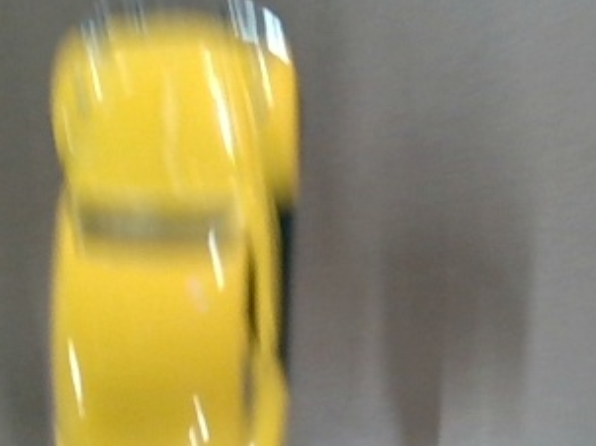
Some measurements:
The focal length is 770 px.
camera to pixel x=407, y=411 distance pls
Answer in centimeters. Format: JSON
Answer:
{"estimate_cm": 16.8}
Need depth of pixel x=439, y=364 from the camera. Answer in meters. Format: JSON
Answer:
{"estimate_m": 0.166}
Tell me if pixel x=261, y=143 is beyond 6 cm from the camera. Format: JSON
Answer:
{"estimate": true}
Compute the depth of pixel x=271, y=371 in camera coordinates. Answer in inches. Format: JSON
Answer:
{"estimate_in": 5.1}
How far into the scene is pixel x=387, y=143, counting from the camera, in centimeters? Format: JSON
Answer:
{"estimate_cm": 16.2}
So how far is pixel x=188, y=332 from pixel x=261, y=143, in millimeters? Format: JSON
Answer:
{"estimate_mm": 33}
